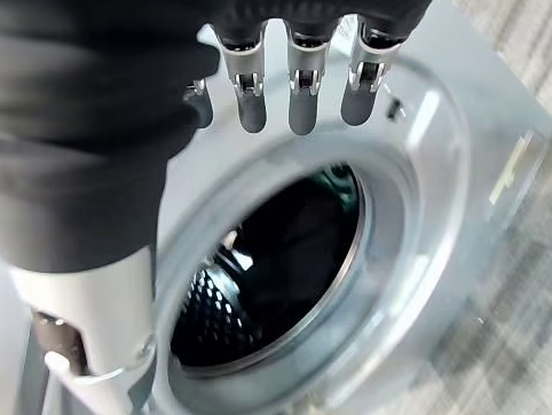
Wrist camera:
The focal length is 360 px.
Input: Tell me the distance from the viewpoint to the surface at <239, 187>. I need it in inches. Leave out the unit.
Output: 12.0
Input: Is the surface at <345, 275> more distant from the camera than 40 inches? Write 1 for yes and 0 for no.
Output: 0
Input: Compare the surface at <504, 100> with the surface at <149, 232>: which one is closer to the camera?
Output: surface at <149, 232>
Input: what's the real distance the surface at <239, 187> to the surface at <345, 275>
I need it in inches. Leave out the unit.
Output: 10.2
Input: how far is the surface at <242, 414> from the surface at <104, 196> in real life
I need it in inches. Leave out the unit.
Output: 18.2
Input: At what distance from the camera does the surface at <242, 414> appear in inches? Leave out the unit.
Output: 17.5
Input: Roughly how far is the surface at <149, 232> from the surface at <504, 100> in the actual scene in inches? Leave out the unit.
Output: 20.9
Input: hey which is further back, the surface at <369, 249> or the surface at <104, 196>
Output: surface at <369, 249>
